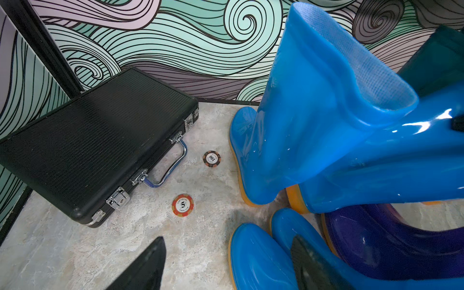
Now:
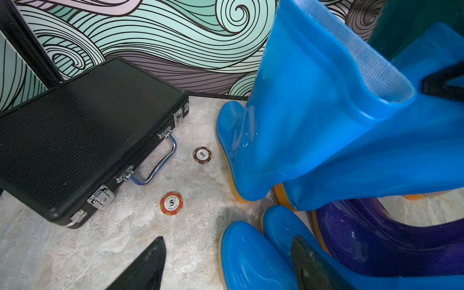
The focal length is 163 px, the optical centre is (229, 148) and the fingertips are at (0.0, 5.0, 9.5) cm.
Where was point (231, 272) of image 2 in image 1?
[241, 273]
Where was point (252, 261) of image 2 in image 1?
[261, 262]
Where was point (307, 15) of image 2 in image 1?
[311, 27]
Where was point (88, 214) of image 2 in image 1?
[106, 215]
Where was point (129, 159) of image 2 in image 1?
[143, 163]
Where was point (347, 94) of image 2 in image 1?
[345, 102]
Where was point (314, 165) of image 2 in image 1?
[317, 171]
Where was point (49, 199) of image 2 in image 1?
[73, 199]
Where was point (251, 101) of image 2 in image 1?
[261, 108]
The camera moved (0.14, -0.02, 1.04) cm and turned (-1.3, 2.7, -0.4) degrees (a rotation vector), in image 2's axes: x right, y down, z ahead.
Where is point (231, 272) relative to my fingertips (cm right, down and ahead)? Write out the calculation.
In image 1: (241, 273)
Lens distortion: small
With the camera's turn undone = (241, 273) rotated by (1.3, -2.7, 0.4) degrees = (232, 267)
Parallax in y = 267 − 272 = -5 px, too small to triangulate
Estimated depth ≈ 22.9 cm
Right of the camera ≈ 0.4 cm
Down from the camera ≈ 16.4 cm
From the fingertips = (right, down, depth) − fingertips = (0.4, 16.4, 22.9) − (0.0, 5.0, 9.5) = (0.4, 11.4, 13.4) cm
Between the fingers? no
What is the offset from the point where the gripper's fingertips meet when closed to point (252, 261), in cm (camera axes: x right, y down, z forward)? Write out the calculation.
In image 1: (261, 262)
Lens distortion: small
With the camera's turn undone = (261, 262) rotated by (1.3, -2.7, 0.4) degrees = (252, 256)
Parallax in y = 256 − 261 = -5 px, too small to triangulate
Estimated depth ≈ 23.5 cm
Right of the camera ≈ 3.4 cm
Down from the camera ≈ 15.3 cm
From the fingertips = (right, down, depth) − fingertips = (3.4, 15.3, 23.5) − (0.0, 5.0, 9.5) = (3.4, 10.3, 14.0) cm
Between the fingers? no
